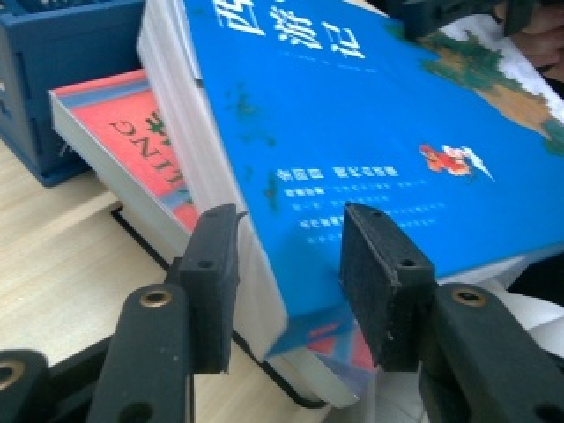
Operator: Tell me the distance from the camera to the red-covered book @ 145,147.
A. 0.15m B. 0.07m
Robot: A. 0.15m
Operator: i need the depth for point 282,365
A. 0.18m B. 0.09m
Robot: A. 0.18m
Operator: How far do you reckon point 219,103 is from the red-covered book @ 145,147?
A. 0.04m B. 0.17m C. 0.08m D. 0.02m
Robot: A. 0.04m
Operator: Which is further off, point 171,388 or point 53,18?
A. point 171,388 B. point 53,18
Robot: B. point 53,18
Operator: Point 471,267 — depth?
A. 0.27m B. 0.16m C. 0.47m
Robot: B. 0.16m
